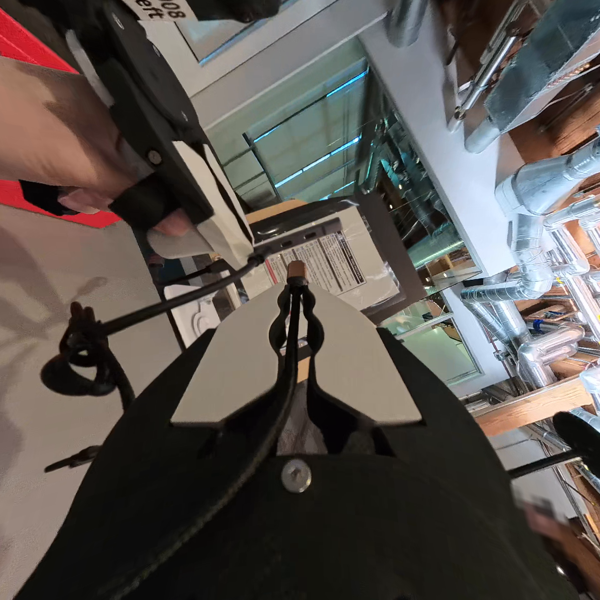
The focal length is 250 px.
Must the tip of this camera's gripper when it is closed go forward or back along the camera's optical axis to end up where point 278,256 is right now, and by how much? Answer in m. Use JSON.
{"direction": "forward", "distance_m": 0.356}

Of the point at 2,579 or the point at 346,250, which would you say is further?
the point at 346,250

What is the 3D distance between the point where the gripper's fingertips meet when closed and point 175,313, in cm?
43.4

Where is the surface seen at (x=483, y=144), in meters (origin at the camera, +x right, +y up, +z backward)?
(1.716, 1.453, -2.357)

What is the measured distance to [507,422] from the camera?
244.6cm

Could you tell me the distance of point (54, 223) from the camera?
1.147 ft

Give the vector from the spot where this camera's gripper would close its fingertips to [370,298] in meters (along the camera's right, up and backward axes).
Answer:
(0.142, -0.003, -0.361)

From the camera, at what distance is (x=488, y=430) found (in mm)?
2473

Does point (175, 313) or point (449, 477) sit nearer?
point (449, 477)

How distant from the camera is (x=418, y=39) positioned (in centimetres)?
259.2

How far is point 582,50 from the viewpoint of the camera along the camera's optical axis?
1396 millimetres

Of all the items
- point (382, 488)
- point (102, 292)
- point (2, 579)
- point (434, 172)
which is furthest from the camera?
point (434, 172)

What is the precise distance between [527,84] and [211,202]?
8.532 feet

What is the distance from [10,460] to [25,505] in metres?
0.040

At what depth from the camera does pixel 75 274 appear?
347 mm

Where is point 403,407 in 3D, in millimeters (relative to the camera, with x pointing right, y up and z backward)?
(28, -29, -67)

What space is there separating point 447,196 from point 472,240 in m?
0.518

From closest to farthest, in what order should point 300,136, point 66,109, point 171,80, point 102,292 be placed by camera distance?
point 66,109 → point 171,80 → point 102,292 → point 300,136

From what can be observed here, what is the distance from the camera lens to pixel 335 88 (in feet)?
12.405

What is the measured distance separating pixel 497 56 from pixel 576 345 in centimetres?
281.9

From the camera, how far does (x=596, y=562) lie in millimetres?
4233

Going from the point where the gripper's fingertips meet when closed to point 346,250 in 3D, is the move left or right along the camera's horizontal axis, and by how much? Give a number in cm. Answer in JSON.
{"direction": "right", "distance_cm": 9.6}

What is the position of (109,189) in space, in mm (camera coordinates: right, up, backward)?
(-104, 60, -137)

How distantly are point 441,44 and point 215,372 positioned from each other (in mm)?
3892

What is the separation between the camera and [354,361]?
81 millimetres

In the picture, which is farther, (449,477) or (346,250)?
(346,250)

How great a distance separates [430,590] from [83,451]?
1.133 feet
